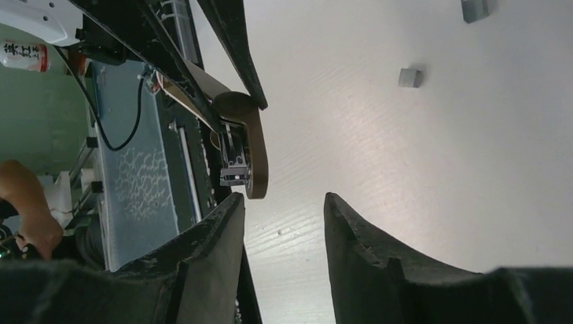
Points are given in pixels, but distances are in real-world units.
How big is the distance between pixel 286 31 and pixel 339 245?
29.5cm

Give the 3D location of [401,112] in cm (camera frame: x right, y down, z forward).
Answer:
(8.8, -3.8, 25.9)

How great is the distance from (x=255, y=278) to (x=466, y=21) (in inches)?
13.05

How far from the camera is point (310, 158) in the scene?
33.0 cm

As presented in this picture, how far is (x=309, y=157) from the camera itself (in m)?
0.331

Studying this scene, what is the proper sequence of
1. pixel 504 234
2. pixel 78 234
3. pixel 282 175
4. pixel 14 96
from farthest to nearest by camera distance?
pixel 14 96, pixel 78 234, pixel 282 175, pixel 504 234

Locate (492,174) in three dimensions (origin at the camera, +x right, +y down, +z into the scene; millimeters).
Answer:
(131, 8, 213)

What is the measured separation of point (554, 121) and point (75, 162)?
3.552ft

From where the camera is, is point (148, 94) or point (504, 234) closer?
point (504, 234)

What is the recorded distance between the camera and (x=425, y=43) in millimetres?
244

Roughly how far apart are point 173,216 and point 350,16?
0.410m

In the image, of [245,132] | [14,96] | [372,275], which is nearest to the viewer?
[372,275]

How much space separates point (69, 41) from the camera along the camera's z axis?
1.416ft

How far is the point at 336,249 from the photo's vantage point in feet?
0.364

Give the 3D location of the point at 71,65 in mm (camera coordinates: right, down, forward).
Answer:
(-576, -258, 897)

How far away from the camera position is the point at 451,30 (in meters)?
0.230

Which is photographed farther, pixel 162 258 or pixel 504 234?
pixel 504 234

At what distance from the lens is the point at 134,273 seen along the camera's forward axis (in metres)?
0.068

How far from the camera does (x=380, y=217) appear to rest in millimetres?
274

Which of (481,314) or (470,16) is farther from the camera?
(470,16)

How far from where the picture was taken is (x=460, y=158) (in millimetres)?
228

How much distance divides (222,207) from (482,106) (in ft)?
0.608

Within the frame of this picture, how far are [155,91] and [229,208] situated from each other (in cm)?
52.9
